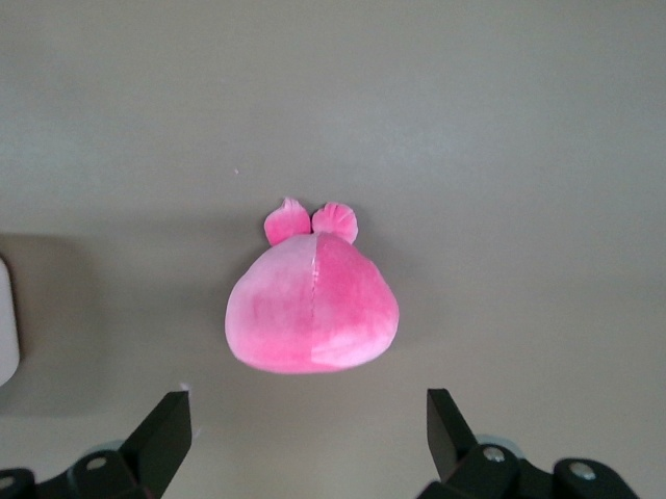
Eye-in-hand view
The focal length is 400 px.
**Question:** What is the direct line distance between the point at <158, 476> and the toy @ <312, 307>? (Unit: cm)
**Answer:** Best guess: 27.2cm.

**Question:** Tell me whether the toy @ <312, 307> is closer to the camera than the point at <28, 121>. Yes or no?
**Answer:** Yes

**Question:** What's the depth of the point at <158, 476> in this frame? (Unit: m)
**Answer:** Roughly 0.125m from the viewpoint.

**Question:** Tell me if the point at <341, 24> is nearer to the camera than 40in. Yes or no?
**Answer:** Yes

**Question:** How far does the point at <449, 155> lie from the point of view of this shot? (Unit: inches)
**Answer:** The point at <449, 155> sits about 19.6in away.

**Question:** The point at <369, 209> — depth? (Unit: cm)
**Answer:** Depth: 51.2cm.

